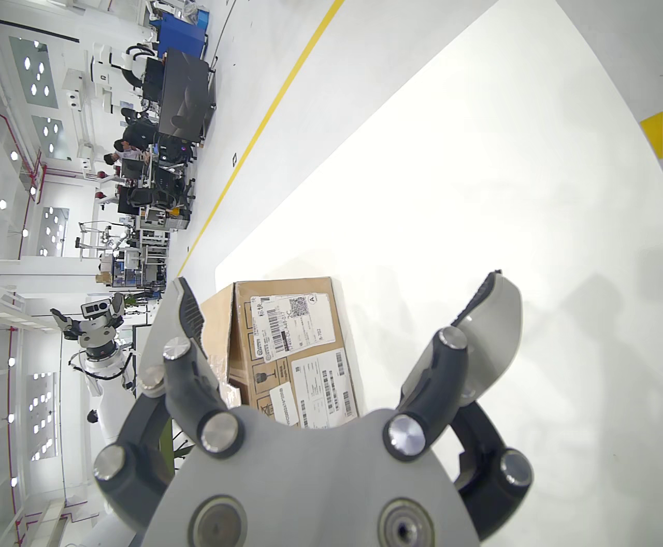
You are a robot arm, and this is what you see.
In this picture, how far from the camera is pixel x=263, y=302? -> 31.3 cm
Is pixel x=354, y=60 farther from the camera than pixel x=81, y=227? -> no
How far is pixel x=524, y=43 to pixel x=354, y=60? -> 136.1 cm
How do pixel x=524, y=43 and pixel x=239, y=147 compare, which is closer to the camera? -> pixel x=524, y=43
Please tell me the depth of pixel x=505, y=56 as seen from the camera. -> 20.5 cm
